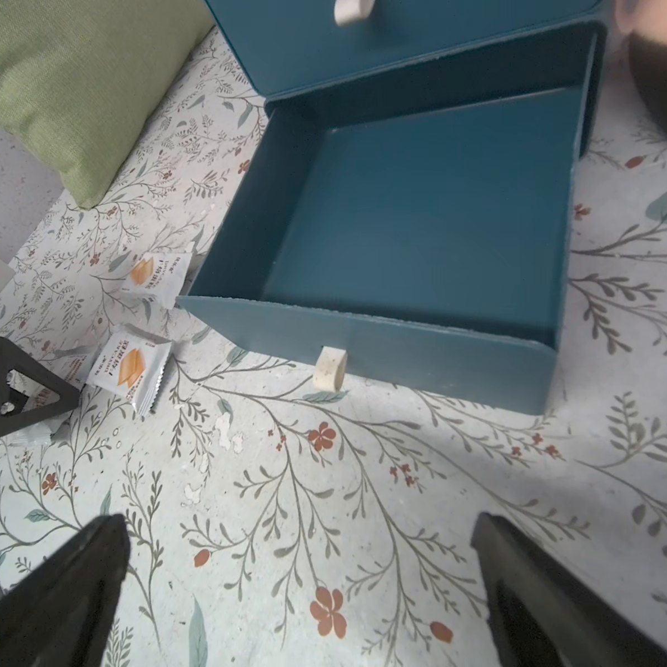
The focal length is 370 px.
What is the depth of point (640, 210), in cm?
18.8
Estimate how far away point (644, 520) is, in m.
0.138
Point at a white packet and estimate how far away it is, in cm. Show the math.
Location: (128, 369)
Edges: (119, 394), (143, 332)
Apparent span = √((143 − 119)² + (394 − 332)²) = 66 px
True span ≈ 4.9 cm
Distance from the camera = focal length × true span / apparent span = 370 × 4.9 / 66 = 27.5 cm
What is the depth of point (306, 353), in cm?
21.8
